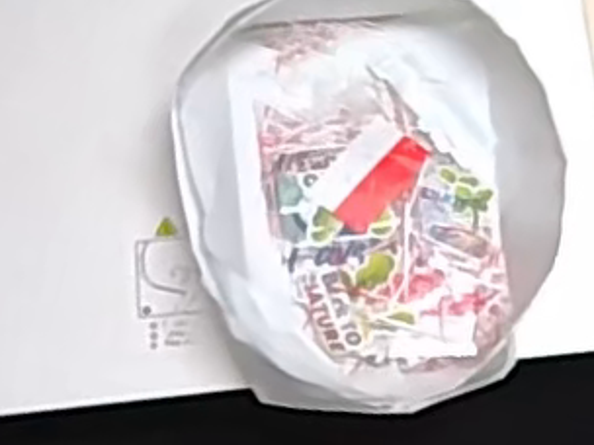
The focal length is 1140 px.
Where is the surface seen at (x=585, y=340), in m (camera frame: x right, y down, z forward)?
(0.131, 0.054, 0.510)

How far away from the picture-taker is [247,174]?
0.528 metres

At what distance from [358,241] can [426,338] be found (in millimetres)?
54

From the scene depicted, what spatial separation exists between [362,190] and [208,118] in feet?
0.252

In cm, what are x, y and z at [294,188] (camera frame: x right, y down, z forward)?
(-0.1, -1.6, 51.6)

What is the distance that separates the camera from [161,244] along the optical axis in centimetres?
53.5

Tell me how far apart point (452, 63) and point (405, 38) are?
1.04 inches

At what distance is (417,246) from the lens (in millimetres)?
517

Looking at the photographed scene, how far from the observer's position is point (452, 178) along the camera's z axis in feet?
1.710

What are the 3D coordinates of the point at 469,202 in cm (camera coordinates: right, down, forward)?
(8.0, -0.9, 52.0)

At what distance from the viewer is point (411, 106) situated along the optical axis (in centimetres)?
53.8

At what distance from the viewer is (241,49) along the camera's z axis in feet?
1.782

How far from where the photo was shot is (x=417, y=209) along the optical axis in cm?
52.0

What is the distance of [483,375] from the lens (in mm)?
501

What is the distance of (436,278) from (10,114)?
220 mm

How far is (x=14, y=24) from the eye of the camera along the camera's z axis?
22.28 inches
